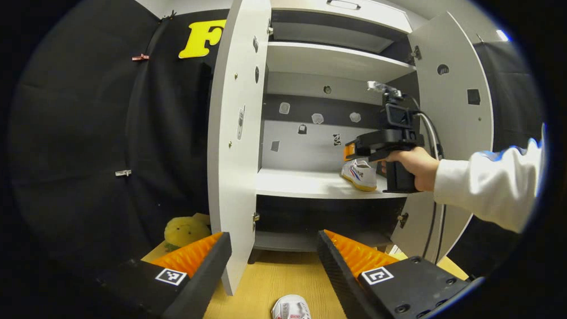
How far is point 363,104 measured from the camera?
67.5 centimetres

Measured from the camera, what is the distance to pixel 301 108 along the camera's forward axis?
0.678 m

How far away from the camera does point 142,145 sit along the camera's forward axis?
72.4 cm

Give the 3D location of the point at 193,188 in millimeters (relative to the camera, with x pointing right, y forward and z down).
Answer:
(-447, 815, 171)

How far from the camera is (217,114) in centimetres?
18.5

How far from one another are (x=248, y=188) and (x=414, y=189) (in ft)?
1.064

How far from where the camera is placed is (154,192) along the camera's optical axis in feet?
2.557

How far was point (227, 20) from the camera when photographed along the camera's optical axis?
157 mm

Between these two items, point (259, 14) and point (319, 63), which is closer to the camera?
point (259, 14)

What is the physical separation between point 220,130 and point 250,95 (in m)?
0.148

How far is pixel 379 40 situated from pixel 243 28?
2.071 ft

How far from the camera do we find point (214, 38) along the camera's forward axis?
70.9 cm

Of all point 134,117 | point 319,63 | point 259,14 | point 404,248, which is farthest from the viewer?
point 134,117

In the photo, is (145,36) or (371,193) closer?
(371,193)

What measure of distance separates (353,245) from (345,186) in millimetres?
422

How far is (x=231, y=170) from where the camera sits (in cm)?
24.2

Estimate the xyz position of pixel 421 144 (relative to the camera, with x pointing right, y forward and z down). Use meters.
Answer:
(0.267, 0.275, -0.028)

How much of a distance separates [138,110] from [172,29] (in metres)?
0.622

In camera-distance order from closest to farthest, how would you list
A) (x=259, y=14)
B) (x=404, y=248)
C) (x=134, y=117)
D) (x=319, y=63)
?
(x=259, y=14) < (x=404, y=248) < (x=319, y=63) < (x=134, y=117)

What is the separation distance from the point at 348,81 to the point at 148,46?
45.74 inches

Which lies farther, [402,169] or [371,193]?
[371,193]

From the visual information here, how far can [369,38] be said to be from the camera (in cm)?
50.4

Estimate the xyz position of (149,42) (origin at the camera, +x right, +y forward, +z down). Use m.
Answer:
(-0.813, 0.636, -0.798)
